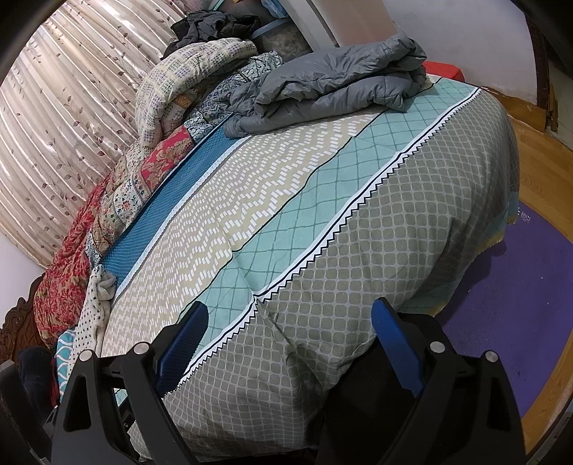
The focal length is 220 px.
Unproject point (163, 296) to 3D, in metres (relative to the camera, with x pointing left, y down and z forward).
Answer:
(0.232, 0.099, 0.354)

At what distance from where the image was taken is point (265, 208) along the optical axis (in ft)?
0.99

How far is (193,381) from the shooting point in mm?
220

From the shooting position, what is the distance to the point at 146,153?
72.8 cm

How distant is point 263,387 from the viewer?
18.3 centimetres

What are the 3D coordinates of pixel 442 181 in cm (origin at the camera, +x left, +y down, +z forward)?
(-15.7, -6.3, 17.7)

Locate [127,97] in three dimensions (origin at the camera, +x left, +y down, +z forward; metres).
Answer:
(0.966, -0.877, 0.824)

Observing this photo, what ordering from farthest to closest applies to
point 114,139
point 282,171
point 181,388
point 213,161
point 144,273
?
point 114,139
point 213,161
point 144,273
point 282,171
point 181,388

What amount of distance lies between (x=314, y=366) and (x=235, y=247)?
0.19 meters

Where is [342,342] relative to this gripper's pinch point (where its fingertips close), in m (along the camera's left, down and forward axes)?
(-0.046, 0.050, 0.044)

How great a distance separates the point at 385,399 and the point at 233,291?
8.07 inches

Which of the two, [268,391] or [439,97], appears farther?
[439,97]

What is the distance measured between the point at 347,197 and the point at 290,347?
163mm

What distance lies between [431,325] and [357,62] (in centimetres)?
38.9

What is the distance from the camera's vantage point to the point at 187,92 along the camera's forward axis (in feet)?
2.09

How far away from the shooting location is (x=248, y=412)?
17.9 centimetres

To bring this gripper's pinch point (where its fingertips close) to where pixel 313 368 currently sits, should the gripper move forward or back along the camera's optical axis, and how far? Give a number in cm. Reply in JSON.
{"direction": "forward", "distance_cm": 4.8}

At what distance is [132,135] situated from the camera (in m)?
1.00

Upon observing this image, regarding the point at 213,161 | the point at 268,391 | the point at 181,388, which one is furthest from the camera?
the point at 213,161

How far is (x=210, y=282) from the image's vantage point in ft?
0.96

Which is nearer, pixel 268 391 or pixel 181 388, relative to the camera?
pixel 268 391

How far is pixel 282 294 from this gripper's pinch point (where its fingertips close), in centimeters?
9.2

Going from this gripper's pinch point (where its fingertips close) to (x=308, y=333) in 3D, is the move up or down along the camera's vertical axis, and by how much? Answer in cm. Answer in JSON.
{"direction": "down", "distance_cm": 4.6}

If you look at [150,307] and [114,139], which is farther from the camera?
[114,139]

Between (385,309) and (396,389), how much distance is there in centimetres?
11.0

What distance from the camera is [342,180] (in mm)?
246

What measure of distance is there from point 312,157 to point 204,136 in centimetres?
56.4
